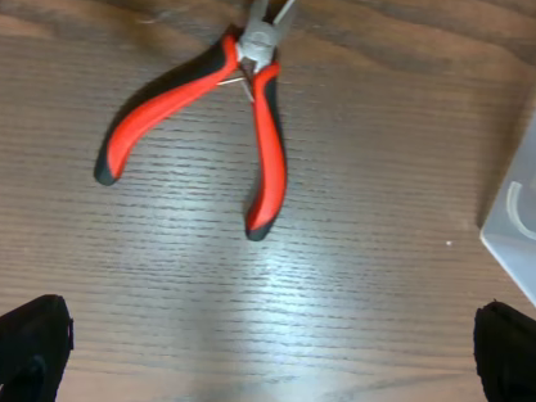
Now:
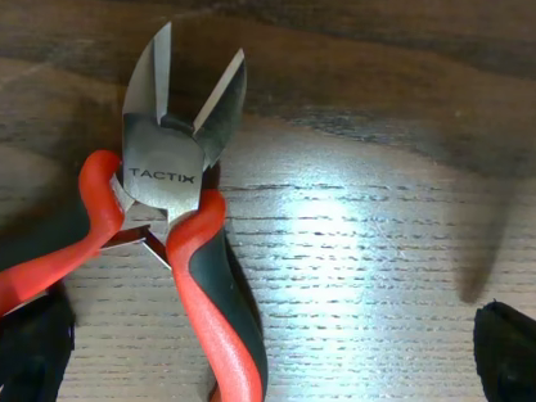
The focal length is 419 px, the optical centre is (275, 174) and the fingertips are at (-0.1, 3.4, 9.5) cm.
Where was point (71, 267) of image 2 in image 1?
[207, 89]
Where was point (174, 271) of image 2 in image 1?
[253, 96]
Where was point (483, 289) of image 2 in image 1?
[395, 140]
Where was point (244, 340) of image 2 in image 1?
[279, 146]
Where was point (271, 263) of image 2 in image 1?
[293, 114]
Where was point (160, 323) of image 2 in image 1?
[231, 150]
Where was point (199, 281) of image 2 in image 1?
[265, 98]
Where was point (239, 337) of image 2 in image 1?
[277, 142]
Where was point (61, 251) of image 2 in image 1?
[207, 76]
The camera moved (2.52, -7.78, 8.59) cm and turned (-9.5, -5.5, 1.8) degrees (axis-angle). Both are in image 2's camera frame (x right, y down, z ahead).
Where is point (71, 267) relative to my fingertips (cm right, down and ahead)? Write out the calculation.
Same point in image 1: (207, 89)
Lens distortion: small
With the camera's turn undone = (207, 89) rotated by (9.5, 5.5, -1.8) degrees = (242, 17)
Shift in y = 17 - 267 = -250 px
Pixels from centre = 17 - 174 = -157 px
Depth = (focal length × move down - pixels from centre × move ahead) / shift = (419 × (-7.78) - (-157) × 8.59) / (-250) = (-3259.82 - (-1348.63)) / (-250) = -1911.19 / (-250) = 7.6 cm
Right of the camera = (x - centre x) × depth / focal length = (71 - 275) × 7.6 / 419 = -3.7 cm
Down from the camera = (y - centre y) × depth / focal length = (267 - 174) × 7.6 / 419 = 1.7 cm
From the fingertips = (right, down, depth) - fingertips = (-3.7, 1.7, 7.6) - (-0.1, 3.4, 9.5) = (-3.6, -1.7, -1.9) cm
Between the fingers? no
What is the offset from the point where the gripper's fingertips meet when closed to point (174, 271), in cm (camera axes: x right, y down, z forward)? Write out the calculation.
Same point in image 1: (253, 96)
Lens distortion: small
With the camera's turn undone = (253, 96) rotated by (9.5, 5.5, -1.8) degrees = (290, 21)
Shift in y = 21 - 271 = -250 px
Pixels from centre = 21 - 174 = -153 px
Depth = (focal length × move down - pixels from centre × move ahead) / shift = (419 × (-7.78) - (-153) × 8.59) / (-250) = (-3259.82 - (-1314.27)) / (-250) = -1945.55 / (-250) = 7.8 cm
Right of the camera = (x - centre x) × depth / focal length = (174 - 275) × 7.8 / 419 = -1.9 cm
Down from the camera = (y - centre y) × depth / focal length = (271 - 174) × 7.8 / 419 = 1.8 cm
From the fingertips = (right, down, depth) - fingertips = (-1.9, 1.8, 7.8) - (-0.1, 3.4, 9.5) = (-1.8, -1.6, -1.7) cm
Between the fingers? no
